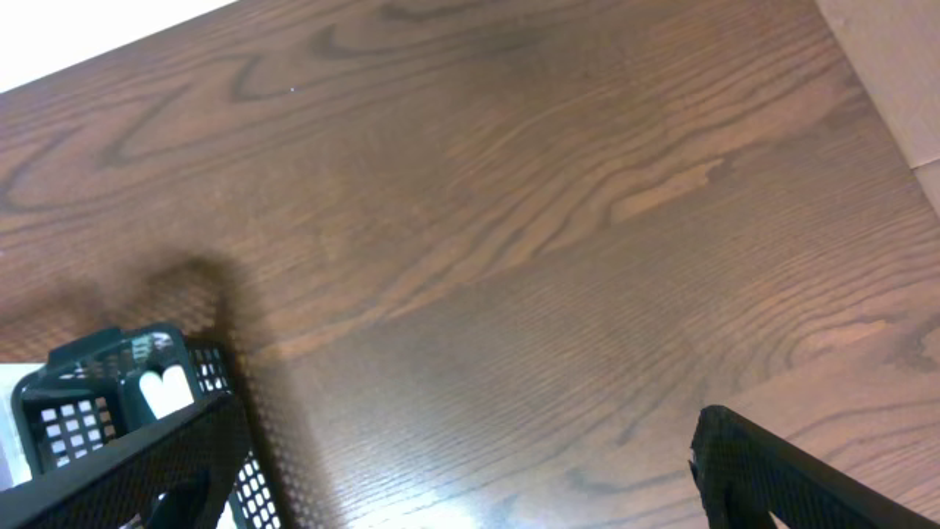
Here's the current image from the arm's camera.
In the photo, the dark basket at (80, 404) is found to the left of the gripper.
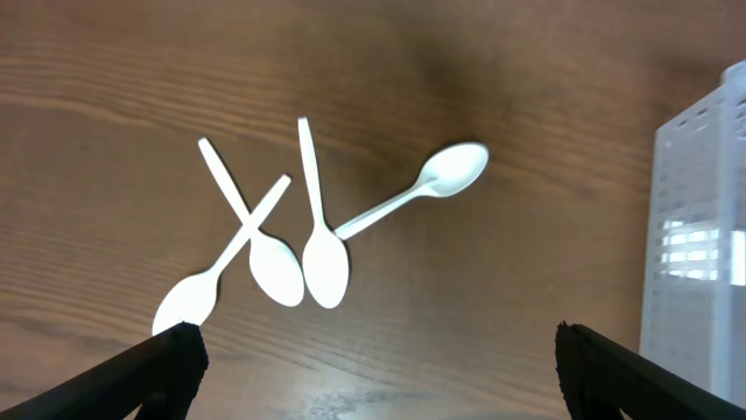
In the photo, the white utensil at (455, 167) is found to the right of the gripper.
